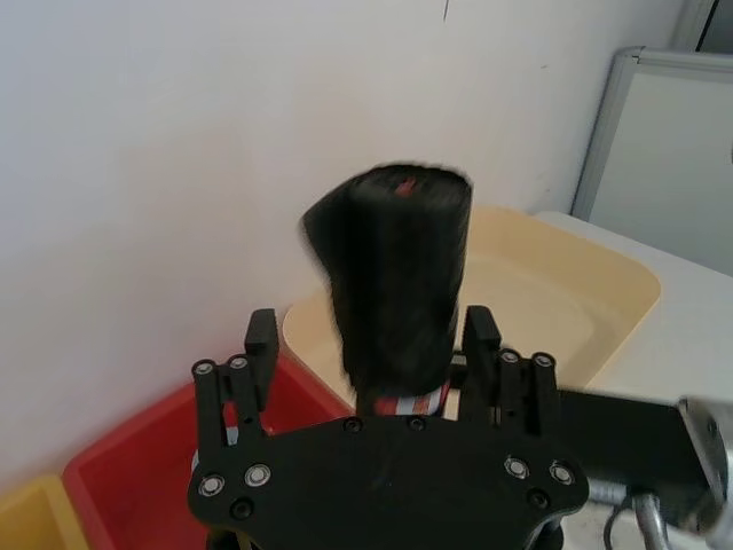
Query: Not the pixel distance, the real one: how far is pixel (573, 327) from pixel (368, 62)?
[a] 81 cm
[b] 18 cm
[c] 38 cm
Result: c
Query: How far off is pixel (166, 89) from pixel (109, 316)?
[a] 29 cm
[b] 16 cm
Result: b
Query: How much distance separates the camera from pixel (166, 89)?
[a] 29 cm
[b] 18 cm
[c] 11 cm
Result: a
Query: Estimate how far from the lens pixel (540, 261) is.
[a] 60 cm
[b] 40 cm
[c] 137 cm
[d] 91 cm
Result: a
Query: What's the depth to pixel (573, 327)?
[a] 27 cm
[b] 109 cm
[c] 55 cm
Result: c
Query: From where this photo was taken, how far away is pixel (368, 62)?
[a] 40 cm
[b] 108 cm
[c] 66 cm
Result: a
